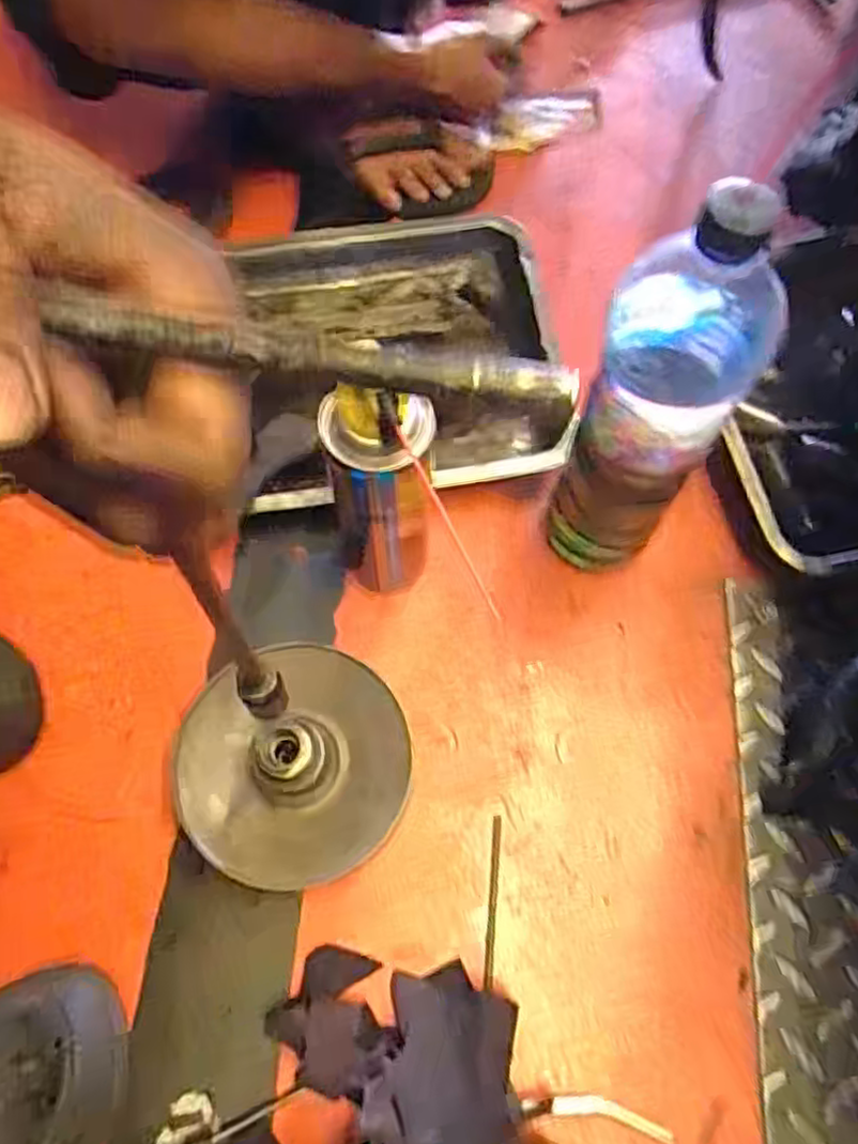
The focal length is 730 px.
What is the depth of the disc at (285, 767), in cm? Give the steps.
Edges: (291, 643), (291, 893)
Real span ≈ 16.5 cm
Span in pixels = 893 - 643 = 250 px
Distance = focal length * real span / span in pixels = 730 * 16.5 / 250 = 48.2 cm
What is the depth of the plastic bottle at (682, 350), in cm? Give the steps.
Edges: (781, 199), (546, 538)
Real span ≈ 25.1 cm
Span in pixels = sqrt((781 - 546)^2 + (538 - 199)^2) = 412 px
Distance = focal length * real span / span in pixels = 730 * 25.1 / 412 = 44.5 cm
